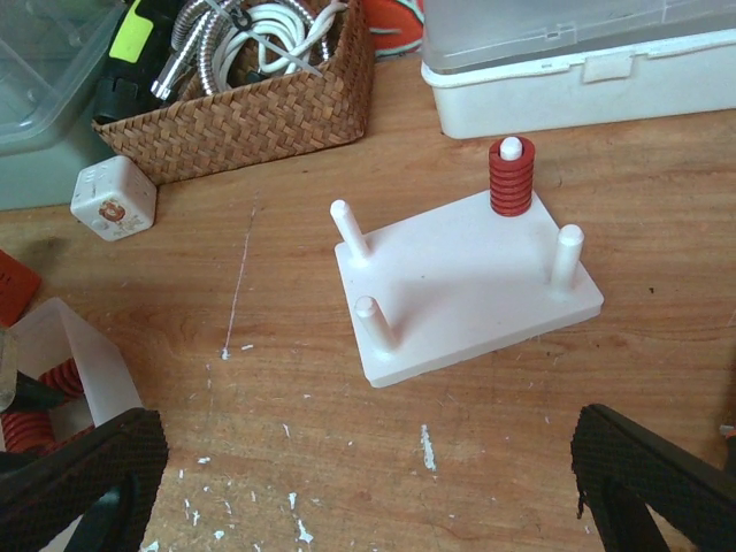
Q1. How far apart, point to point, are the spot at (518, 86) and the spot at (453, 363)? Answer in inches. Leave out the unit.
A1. 8.6

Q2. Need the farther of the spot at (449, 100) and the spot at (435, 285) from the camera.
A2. spot at (449, 100)

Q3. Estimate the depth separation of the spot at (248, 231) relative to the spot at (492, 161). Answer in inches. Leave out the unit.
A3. 4.7

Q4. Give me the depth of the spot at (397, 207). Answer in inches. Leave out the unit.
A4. 15.2

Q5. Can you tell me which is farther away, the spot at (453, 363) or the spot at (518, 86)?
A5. spot at (518, 86)

